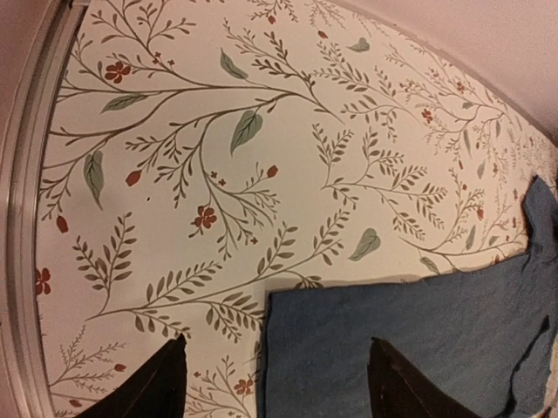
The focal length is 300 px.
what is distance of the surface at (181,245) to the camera 164 mm or so.
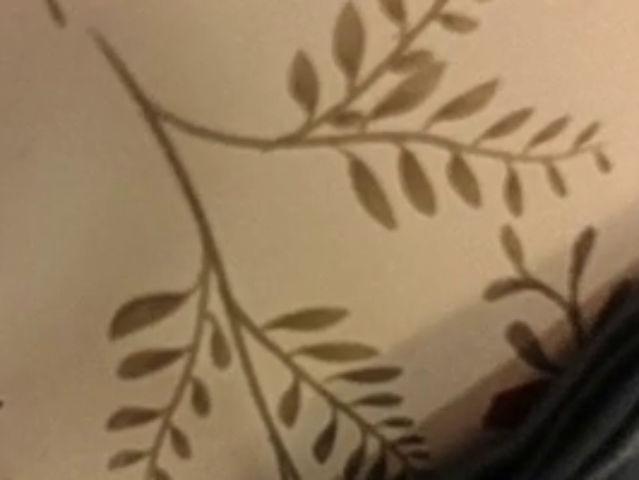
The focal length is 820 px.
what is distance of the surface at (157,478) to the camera 78 mm or so.
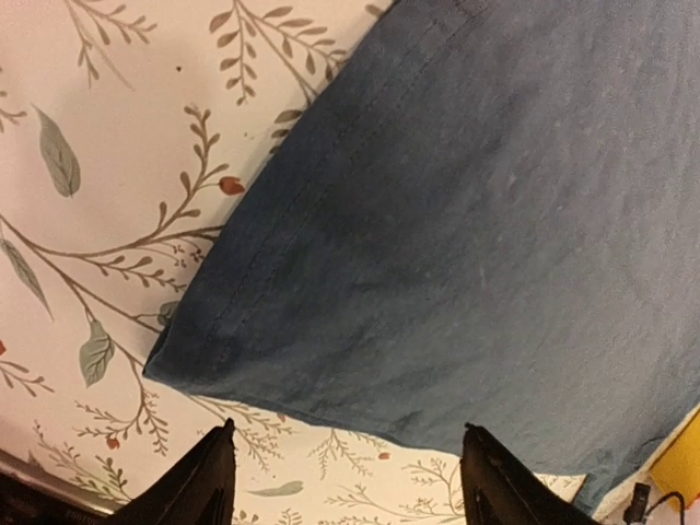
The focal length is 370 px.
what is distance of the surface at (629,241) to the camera 155 mm or so.
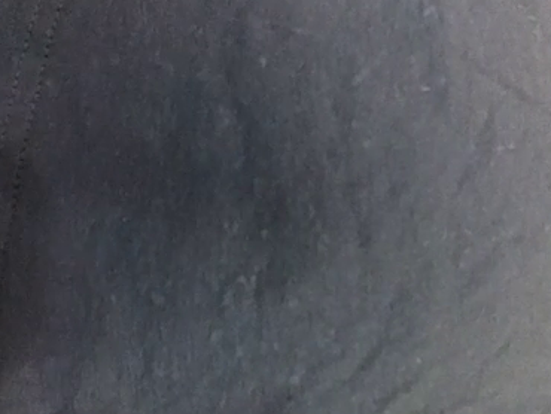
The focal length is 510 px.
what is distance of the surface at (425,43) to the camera 168 mm or so.
